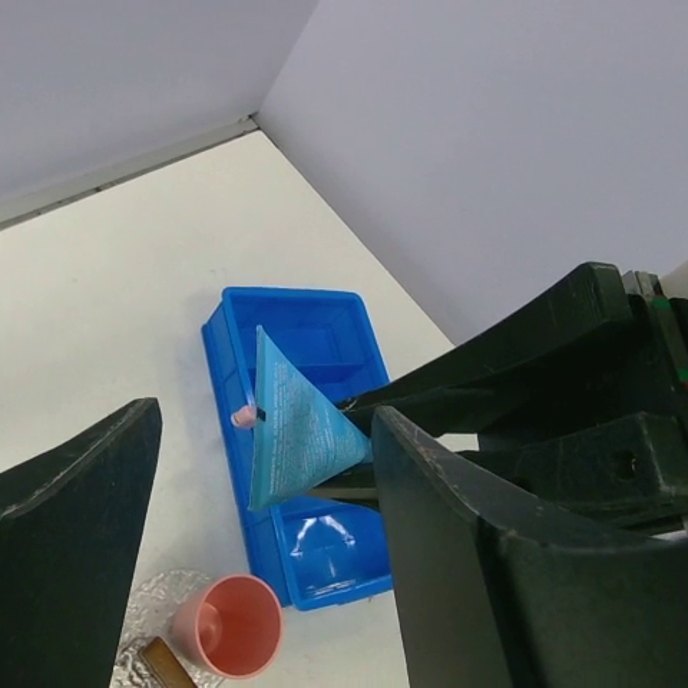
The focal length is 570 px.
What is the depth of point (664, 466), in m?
0.139
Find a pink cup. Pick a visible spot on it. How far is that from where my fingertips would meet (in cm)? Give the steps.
Where the fingertips would meet: at (263, 415), depth ≈ 14.9 cm
Pink cup: at (225, 629), depth ≈ 54.1 cm
Forward = object depth - fingertip depth = 54.1 - 14.9 = 39.2 cm
Right of the fingertips ≈ -4.9 cm
Down from the fingertips ≈ 25.3 cm
Distance = √(forward² + right² + down²) = √(39.2² + (-4.9)² + 25.3²) = 46.9 cm
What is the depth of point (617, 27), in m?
0.618
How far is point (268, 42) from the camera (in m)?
0.808
